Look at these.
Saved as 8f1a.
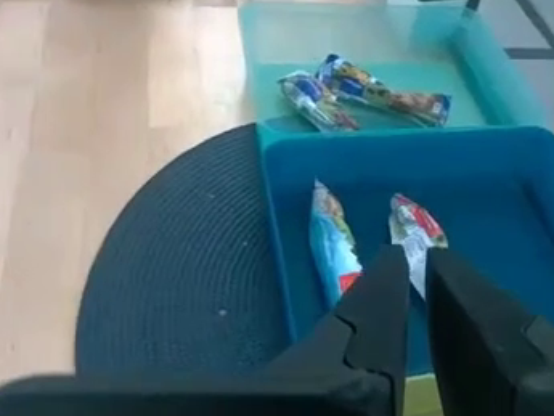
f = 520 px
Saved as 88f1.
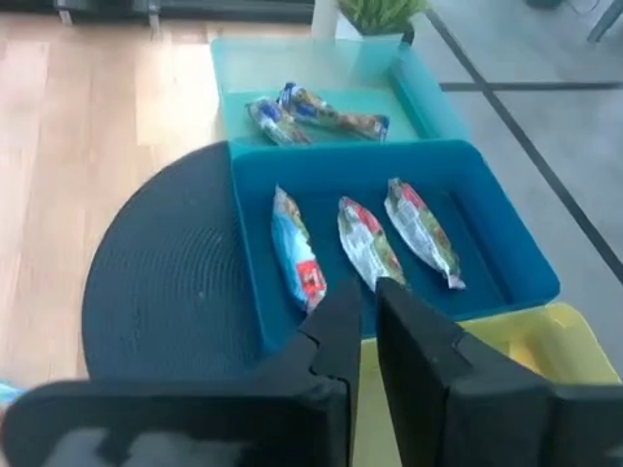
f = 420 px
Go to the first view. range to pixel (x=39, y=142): 19 inches
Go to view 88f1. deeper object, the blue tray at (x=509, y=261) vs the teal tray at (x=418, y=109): the teal tray
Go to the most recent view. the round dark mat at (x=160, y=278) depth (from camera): 15 inches
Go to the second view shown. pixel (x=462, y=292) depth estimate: 16 inches
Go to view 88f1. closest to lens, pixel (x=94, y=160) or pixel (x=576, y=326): pixel (x=576, y=326)
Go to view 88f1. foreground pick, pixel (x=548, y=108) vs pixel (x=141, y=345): pixel (x=141, y=345)
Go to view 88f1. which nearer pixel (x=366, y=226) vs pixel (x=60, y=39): pixel (x=366, y=226)
